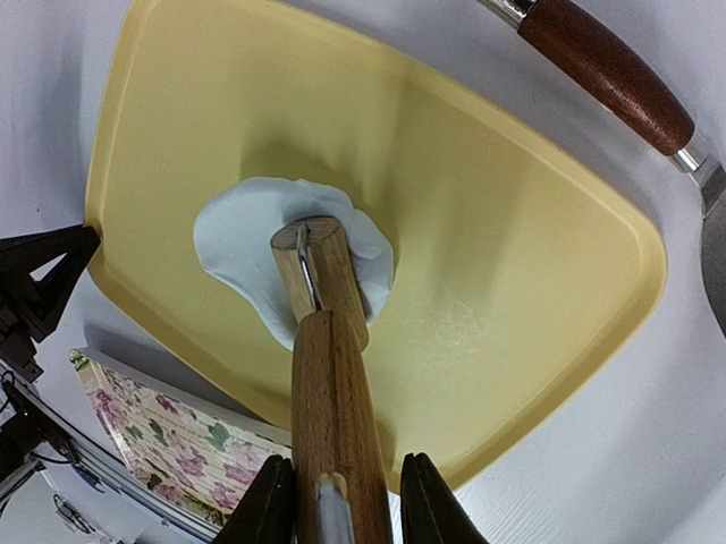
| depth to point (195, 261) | 224 millimetres |
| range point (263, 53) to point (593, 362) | 222 millimetres |
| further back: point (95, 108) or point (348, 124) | Point (95, 108) |
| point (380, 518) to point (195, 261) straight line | 193 millimetres |
